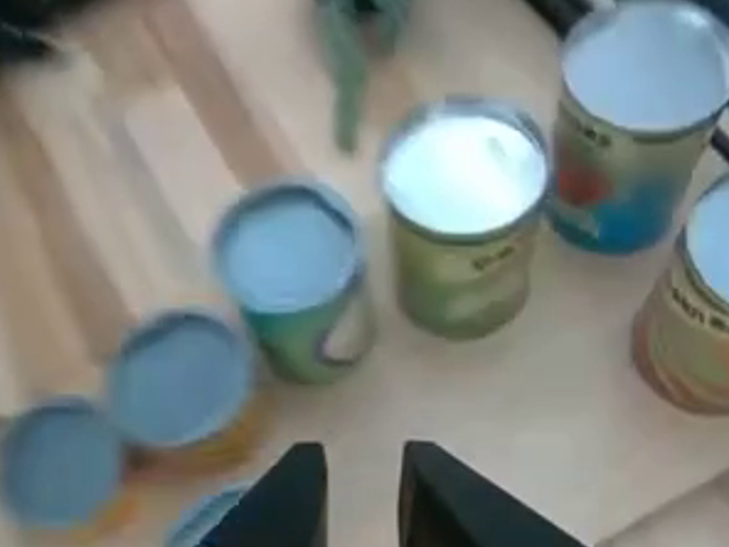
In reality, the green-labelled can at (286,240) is 0.055 metres wide.
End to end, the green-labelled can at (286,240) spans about 0.095 metres.
